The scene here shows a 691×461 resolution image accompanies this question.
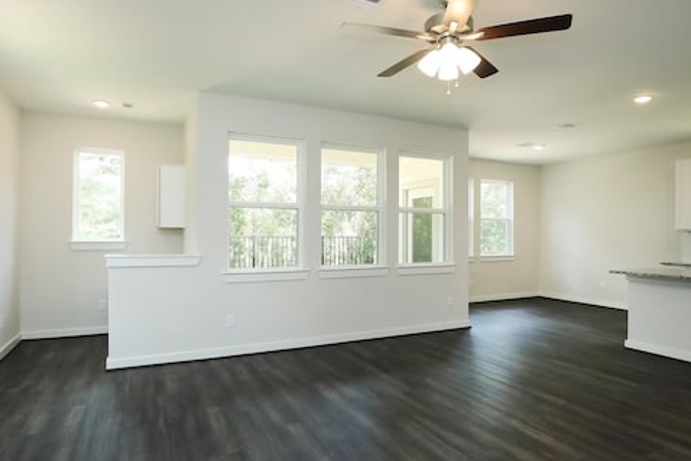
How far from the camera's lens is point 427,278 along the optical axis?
5.45 meters

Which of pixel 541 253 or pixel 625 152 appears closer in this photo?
pixel 625 152

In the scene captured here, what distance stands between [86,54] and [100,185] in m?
2.34

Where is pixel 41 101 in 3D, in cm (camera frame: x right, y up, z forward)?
(-330, 139, 452)

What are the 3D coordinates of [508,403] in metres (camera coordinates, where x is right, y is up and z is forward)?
(1.22, -1.30, 3.15)

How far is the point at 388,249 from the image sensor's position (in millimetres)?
5180

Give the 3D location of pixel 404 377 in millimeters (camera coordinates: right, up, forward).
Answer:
(518, -1307, 3707)

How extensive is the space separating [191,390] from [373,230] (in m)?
2.75

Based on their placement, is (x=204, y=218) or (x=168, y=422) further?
(x=204, y=218)

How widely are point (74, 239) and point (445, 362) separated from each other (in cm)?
453

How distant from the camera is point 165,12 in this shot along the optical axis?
8.73 feet

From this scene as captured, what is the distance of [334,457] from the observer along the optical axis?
2388 millimetres

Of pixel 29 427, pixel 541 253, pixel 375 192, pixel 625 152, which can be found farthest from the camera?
pixel 541 253

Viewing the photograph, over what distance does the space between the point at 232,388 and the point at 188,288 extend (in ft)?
3.94

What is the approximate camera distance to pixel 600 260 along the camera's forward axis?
7.46 metres

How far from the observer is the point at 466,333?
5386 millimetres

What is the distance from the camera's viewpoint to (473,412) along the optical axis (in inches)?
118

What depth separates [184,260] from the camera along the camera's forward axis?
13.6 feet

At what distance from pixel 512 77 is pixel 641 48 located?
0.93m

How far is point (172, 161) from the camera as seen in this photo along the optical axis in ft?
18.0

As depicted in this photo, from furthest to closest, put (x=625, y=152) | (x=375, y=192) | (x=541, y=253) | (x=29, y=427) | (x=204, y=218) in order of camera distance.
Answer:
(x=541, y=253), (x=625, y=152), (x=375, y=192), (x=204, y=218), (x=29, y=427)

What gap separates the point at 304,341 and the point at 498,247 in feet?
16.4
